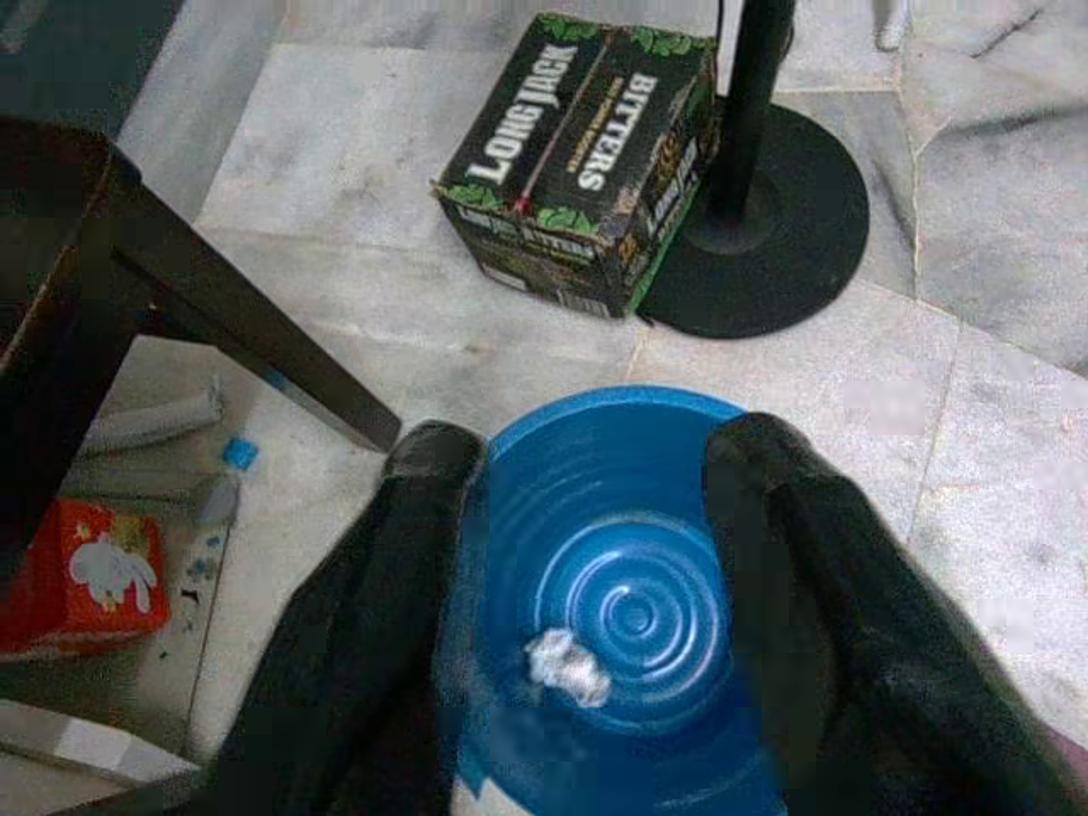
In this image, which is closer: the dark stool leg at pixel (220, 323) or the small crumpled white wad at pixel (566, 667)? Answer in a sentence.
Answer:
Checking the dark stool leg at pixel (220, 323) against the small crumpled white wad at pixel (566, 667), the one with less depth is the dark stool leg.
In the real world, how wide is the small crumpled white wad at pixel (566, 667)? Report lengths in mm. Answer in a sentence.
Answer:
To grasp the small crumpled white wad at pixel (566, 667), the gripper must open about 42 mm.
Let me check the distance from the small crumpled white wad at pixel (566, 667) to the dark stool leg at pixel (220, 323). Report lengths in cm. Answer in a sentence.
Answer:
The distance separating the small crumpled white wad at pixel (566, 667) and the dark stool leg at pixel (220, 323) is roughly 38.1 cm.
